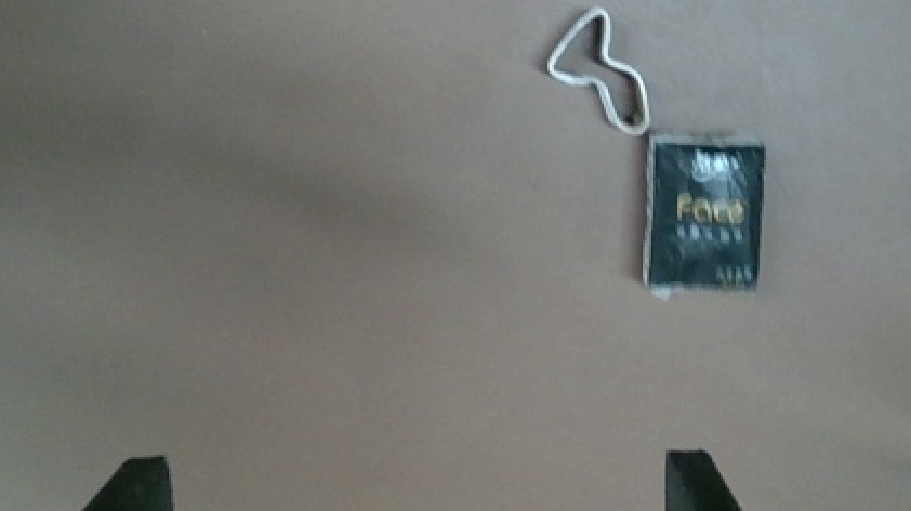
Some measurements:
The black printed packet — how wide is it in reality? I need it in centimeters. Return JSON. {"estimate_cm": 5.3}
